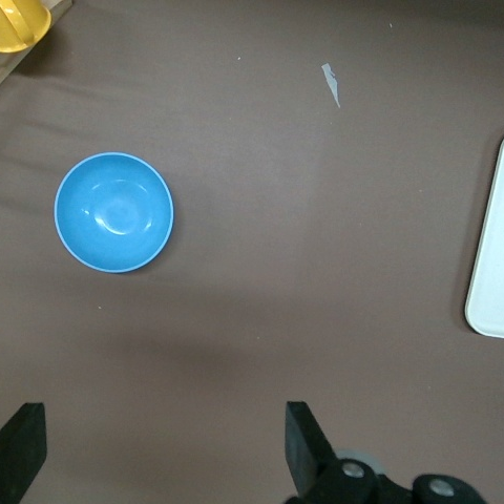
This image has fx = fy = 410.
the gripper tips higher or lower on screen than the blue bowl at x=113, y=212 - Lower.
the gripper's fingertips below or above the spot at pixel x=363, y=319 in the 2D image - Below.
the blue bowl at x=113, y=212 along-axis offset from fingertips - 0.34 m.
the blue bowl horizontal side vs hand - Left.
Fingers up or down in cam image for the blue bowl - Up.
